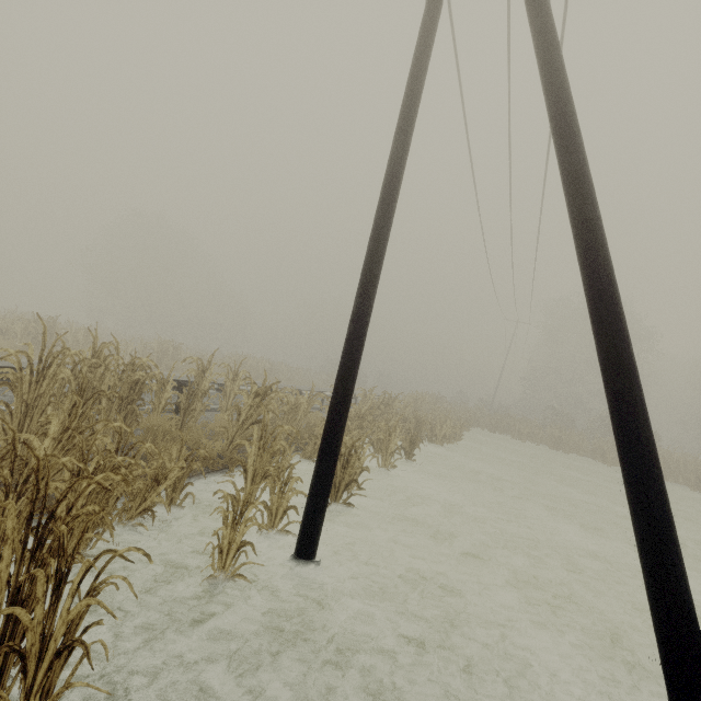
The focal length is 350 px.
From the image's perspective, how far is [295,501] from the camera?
24.1 feet

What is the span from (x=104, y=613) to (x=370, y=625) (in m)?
2.80

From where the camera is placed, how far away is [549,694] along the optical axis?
369 centimetres

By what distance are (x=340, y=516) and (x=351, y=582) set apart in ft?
7.26

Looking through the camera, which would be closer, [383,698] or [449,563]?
[383,698]

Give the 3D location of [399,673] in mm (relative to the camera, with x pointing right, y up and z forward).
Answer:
(491, -3248, 3529)

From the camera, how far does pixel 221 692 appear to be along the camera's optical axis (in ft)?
9.52

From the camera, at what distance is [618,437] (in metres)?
2.97

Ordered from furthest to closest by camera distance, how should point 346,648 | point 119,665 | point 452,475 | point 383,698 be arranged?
1. point 452,475
2. point 346,648
3. point 383,698
4. point 119,665

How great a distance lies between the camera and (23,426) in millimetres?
4504

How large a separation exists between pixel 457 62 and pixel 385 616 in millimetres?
13000

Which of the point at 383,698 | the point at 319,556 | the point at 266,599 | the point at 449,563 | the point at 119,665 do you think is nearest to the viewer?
the point at 119,665

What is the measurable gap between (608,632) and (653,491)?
13.3 feet

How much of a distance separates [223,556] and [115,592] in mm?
1138

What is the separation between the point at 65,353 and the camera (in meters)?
5.29

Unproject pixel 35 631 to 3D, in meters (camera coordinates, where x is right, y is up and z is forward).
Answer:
(-1.91, -1.71, 2.13)

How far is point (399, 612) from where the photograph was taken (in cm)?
447

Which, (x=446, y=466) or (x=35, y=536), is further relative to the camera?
(x=446, y=466)

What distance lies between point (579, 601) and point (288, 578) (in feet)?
16.3

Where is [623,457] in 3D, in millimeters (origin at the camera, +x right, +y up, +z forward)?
(2274, -888, 2916)

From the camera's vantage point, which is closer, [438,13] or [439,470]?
[438,13]
